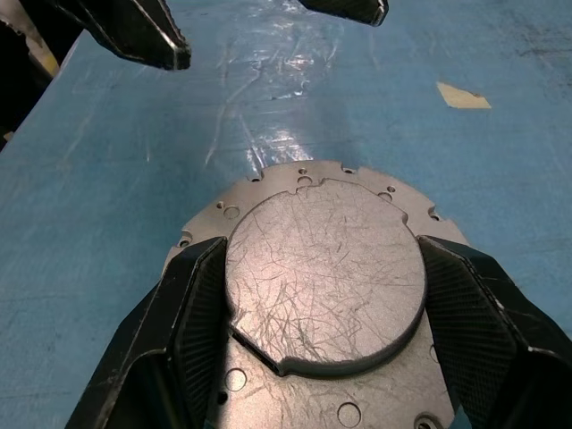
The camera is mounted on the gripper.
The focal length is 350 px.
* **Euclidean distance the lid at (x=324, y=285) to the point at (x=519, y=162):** 0.140 m.
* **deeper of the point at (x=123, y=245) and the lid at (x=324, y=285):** The point at (x=123, y=245).
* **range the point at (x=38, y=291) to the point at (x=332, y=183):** 0.122 m.
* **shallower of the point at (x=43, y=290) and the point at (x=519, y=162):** The point at (x=43, y=290).
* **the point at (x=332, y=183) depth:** 0.108 m.
